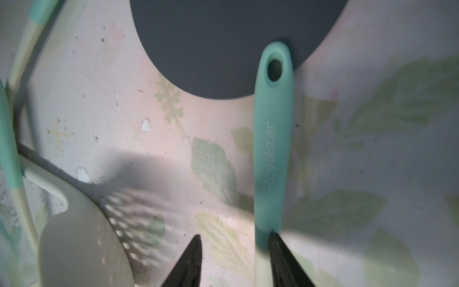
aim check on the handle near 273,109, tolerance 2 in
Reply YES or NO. NO
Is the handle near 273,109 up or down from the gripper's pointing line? up
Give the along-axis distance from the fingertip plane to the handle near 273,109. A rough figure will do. 2 cm
